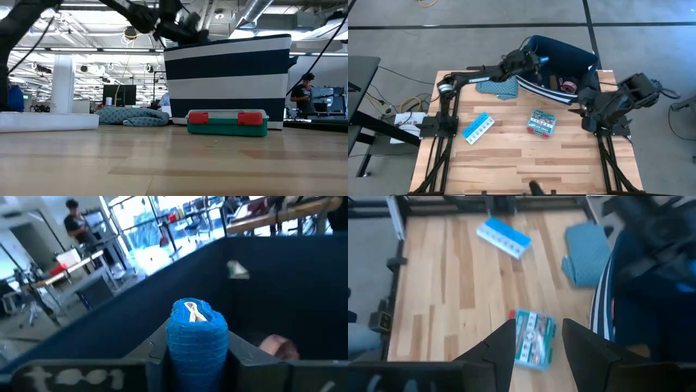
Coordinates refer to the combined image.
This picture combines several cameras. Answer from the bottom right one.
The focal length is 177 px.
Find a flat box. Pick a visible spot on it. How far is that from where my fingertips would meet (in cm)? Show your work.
Where the fingertips would meet: pixel (539, 325), depth ~ 10.9 cm
Flat box: pixel (532, 339), depth ~ 46.8 cm
Forward = object depth - fingertip depth = 46.8 - 10.9 = 35.9 cm
Right of the fingertips ~ 1.9 cm
Down from the fingertips ~ 9.7 cm
Total distance = sqrt(forward**2 + right**2 + down**2) = sqrt(35.9**2 + 1.9**2 + 9.7**2) = 37.2 cm
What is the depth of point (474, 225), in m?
0.687
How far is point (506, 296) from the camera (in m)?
0.568
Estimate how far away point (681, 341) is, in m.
0.452
